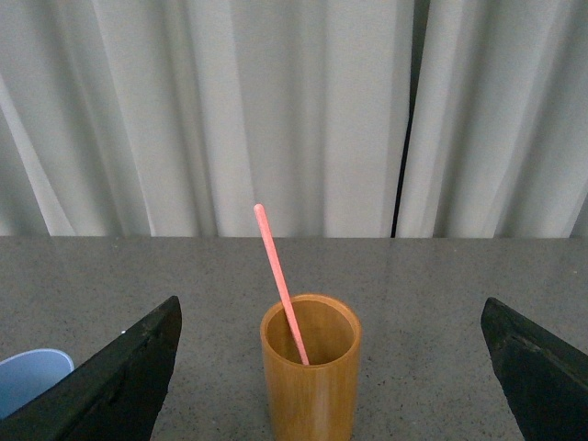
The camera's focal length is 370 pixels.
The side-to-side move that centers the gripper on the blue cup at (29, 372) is 23.3 cm to the left.
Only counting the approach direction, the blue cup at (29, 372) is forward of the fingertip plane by 12.7 cm.
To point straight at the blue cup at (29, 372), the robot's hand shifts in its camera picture down.
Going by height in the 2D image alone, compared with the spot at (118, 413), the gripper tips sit higher.
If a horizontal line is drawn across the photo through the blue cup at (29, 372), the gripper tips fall above it.
